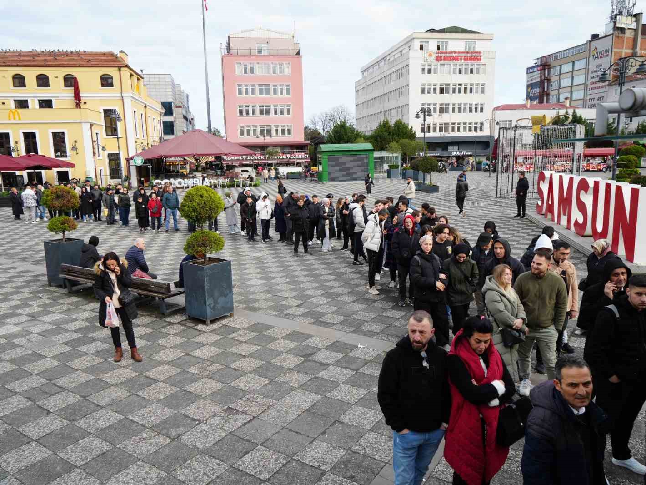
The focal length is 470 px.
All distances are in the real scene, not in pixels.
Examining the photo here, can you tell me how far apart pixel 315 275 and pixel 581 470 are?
881 centimetres

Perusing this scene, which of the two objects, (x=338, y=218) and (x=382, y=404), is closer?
(x=382, y=404)

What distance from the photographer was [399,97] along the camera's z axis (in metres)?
78.0

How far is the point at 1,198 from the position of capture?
28.1 m

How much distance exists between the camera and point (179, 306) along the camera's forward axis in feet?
28.6

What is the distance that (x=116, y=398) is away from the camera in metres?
5.56

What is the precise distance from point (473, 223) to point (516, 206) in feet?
22.1

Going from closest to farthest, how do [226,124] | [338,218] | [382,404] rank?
[382,404] → [338,218] → [226,124]

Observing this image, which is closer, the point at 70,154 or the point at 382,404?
the point at 382,404

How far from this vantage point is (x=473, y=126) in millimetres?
75331

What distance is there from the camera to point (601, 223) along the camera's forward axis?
40.0 feet

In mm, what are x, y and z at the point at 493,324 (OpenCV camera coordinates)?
(1846, 882, 5122)

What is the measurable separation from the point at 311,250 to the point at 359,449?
33.5 feet

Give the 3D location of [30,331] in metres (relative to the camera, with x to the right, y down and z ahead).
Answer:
(-4.91, 1.49, 7.79)

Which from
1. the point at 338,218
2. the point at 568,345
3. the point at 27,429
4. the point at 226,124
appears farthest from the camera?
the point at 226,124

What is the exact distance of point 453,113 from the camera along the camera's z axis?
246ft

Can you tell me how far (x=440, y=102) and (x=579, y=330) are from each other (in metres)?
72.7

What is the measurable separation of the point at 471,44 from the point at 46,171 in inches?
2575

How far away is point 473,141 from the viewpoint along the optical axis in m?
75.1

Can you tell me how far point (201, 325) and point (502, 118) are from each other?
7520cm

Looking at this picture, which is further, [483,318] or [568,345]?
[568,345]

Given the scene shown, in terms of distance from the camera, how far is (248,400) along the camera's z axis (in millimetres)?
5452

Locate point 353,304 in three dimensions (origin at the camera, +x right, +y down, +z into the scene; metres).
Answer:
(0.58, 1.18, 8.96)
